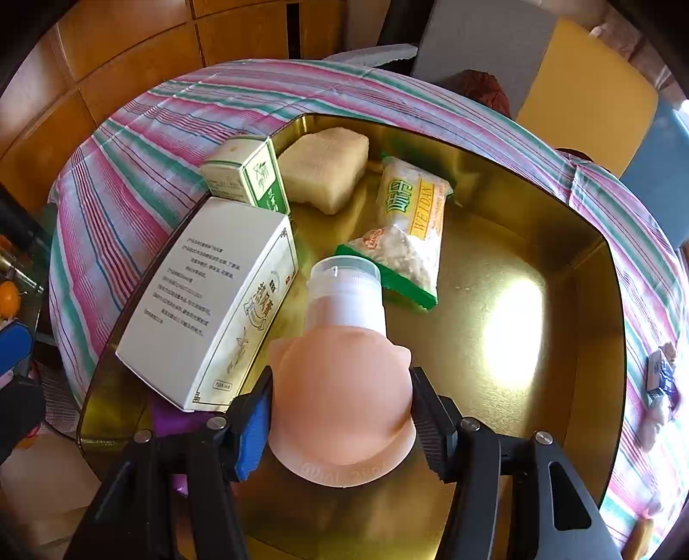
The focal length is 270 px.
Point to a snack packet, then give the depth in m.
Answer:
(409, 228), 0.138 m

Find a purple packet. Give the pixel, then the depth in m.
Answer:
(172,420), 0.095 m

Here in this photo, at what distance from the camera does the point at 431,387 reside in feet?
0.323

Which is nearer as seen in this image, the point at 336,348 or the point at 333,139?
the point at 336,348

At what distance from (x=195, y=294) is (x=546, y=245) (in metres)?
0.253

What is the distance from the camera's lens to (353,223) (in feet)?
0.600

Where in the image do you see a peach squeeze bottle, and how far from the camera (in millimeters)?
(345,345), 96 millimeters

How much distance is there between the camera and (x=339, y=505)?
11.2 centimetres

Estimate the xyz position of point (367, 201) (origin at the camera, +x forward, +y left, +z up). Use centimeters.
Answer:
(19.1, -1.9, 7.6)

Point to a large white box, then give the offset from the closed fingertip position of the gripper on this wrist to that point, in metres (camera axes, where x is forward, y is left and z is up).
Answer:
[207, 310], offset (-0.033, 0.055, 0.033)

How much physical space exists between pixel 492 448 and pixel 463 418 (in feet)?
0.061

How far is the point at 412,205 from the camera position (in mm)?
144

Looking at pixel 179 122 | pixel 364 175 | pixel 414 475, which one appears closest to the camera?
pixel 414 475

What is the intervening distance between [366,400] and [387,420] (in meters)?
0.012

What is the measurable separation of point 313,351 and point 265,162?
0.324 ft

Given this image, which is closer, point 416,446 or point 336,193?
point 416,446

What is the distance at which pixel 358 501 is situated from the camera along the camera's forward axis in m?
0.114

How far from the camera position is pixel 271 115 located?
0.257 meters

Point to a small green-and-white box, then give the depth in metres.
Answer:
(246, 177), 0.114 metres

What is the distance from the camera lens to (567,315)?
15.8 centimetres

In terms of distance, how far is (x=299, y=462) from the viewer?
0.296 feet

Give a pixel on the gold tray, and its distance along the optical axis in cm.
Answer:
(495, 345), 15.1 cm

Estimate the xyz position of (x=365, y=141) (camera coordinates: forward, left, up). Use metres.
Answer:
(0.163, -0.016, 0.113)
